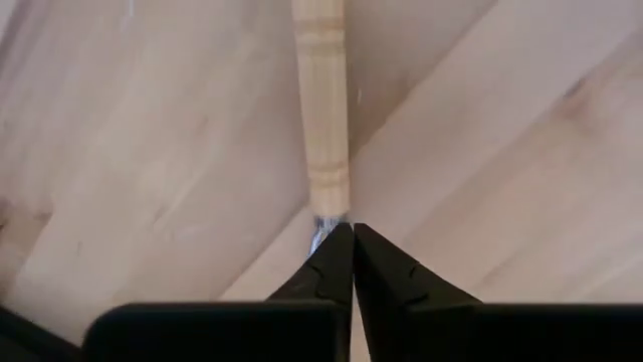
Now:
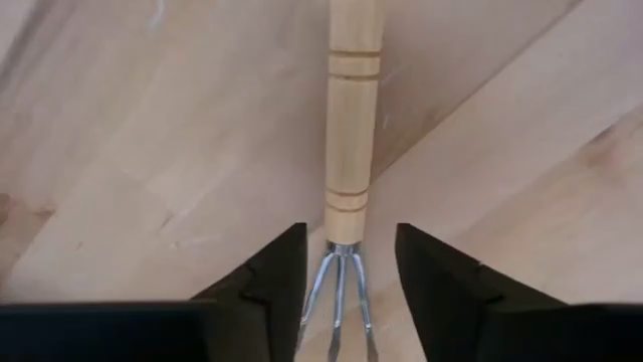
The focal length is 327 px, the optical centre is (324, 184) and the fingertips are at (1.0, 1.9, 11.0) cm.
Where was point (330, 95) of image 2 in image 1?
[298, 70]
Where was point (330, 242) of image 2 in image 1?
[317, 218]
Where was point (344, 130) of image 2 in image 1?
[315, 103]
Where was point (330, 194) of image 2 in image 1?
[312, 172]
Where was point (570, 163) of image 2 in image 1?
[545, 121]
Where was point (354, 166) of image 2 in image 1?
[331, 141]
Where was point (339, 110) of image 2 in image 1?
[308, 83]
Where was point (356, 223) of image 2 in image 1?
[341, 195]
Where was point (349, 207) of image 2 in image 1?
[332, 182]
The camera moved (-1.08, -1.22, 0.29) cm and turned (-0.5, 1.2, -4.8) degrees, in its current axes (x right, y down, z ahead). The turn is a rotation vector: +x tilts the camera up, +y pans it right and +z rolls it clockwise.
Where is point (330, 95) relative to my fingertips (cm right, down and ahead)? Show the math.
Same point in image 1: (298, 70)
Lens distortion: small
Without the rotation = (298, 70) rotated by (0.5, -1.2, 4.8) degrees = (301, 65)
Parallax in y = 65 - 95 = -30 px
Pixels from centre = 65 - 184 = -119 px
Depth = (focal length * move down - pixels from centre * move ahead) / parallax = (327 * (-1.22) - (-119) * 0.29) / (-30) = (-398.94 - (-34.51)) / (-30) = -364.43 / (-30) = 12.1 cm
Right of the camera = (x - centre x) * depth / focal length = (330 - 324) * 12.1 / 327 = 0.2 cm
Down from the camera = (y - centre y) * depth / focal length = (95 - 184) * 12.1 / 327 = -3.3 cm
Offset = (right, down, depth) - fingertips = (0.2, -3.3, 12.1) - (1.0, 1.9, 11.0) = (-0.8, -5.2, 1.1) cm
Between the fingers? no
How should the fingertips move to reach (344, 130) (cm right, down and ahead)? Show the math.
Same point in image 1: (315, 103)
Lens distortion: small
Without the rotation = (315, 103) rotated by (0.5, -1.2, 4.8) degrees = (315, 99)
Parallax in y = 99 - 130 = -31 px
Pixels from centre = 99 - 184 = -85 px
Depth = (focal length * move down - pixels from centre * move ahead) / parallax = (327 * (-1.22) - (-85) * 0.29) / (-31) = (-398.94 - (-24.65)) / (-31) = -374.29 / (-31) = 12.1 cm
Right of the camera = (x - centre x) * depth / focal length = (344 - 324) * 12.1 / 327 = 0.7 cm
Down from the camera = (y - centre y) * depth / focal length = (130 - 184) * 12.1 / 327 = -2.0 cm
Offset = (right, down, depth) - fingertips = (0.7, -2.0, 12.1) - (1.0, 1.9, 11.0) = (-0.3, -3.9, 1.1) cm
Between the fingers? no
